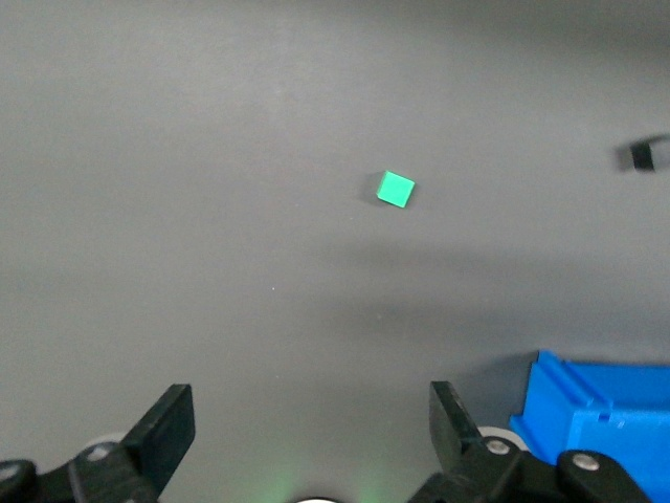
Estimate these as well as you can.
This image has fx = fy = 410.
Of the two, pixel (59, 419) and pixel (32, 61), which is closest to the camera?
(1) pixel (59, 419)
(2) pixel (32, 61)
2
